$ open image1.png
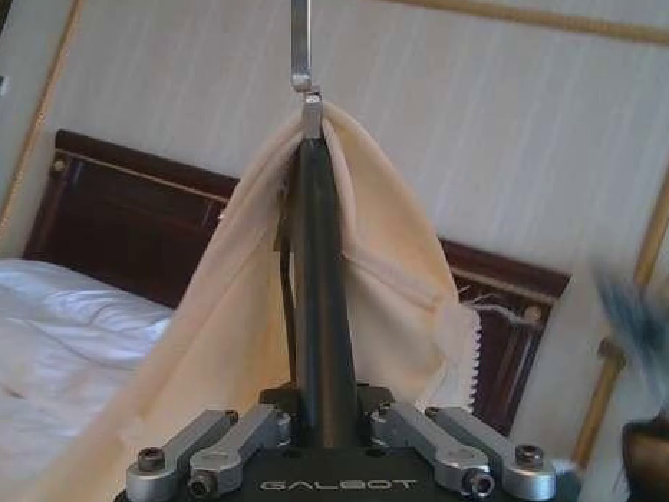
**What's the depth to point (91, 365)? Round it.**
About 1.0 m

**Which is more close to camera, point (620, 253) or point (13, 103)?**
Point (620, 253)

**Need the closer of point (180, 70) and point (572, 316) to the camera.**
Point (572, 316)

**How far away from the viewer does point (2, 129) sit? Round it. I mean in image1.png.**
About 2.4 m

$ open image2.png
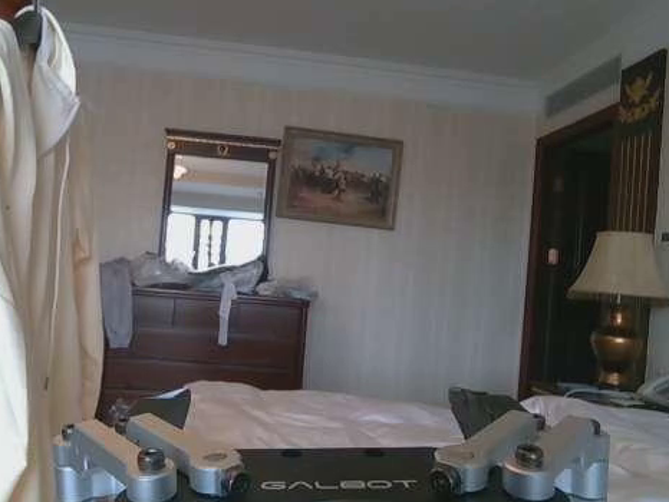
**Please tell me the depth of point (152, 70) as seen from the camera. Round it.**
About 3.7 m

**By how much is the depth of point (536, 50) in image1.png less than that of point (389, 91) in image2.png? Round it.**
2.1 m

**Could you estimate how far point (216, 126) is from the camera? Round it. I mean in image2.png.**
About 3.7 m

